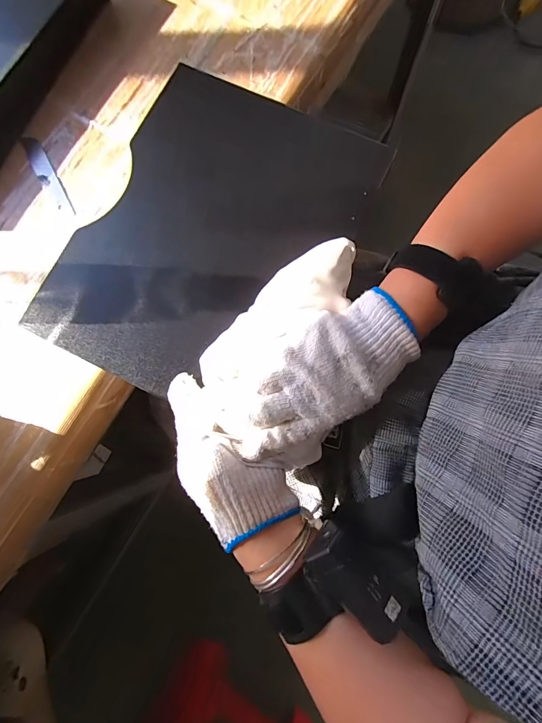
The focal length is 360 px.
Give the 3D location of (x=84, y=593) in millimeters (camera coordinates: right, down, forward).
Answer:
(-516, 641, 1020)

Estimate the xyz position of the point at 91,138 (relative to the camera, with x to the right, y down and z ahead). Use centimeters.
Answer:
(-18.1, -22.6, 36.4)

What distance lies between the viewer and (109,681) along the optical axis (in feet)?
2.87

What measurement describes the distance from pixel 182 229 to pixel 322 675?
35.2 cm

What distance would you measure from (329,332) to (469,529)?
145mm

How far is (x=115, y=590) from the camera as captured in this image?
3.559 feet

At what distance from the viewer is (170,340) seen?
1.030 ft

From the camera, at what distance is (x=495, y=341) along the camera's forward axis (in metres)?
0.21

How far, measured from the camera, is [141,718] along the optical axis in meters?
0.85

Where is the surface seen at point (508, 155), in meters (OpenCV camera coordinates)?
(0.171, -0.148, 0.254)

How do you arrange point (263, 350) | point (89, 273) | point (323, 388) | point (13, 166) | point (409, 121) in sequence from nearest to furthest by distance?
point (323, 388), point (263, 350), point (89, 273), point (13, 166), point (409, 121)

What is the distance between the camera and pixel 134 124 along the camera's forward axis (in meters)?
0.36

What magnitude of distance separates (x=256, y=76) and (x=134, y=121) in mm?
133

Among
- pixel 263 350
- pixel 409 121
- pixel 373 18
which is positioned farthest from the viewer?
pixel 409 121

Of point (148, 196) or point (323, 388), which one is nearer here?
point (323, 388)

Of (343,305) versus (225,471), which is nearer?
(225,471)

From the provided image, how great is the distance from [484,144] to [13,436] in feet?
4.64

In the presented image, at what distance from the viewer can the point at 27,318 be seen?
0.32m

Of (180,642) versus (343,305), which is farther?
(180,642)

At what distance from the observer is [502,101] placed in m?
1.02

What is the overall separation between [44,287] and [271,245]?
0.21 meters

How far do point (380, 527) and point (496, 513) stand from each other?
13.6 centimetres

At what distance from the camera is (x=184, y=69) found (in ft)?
1.17
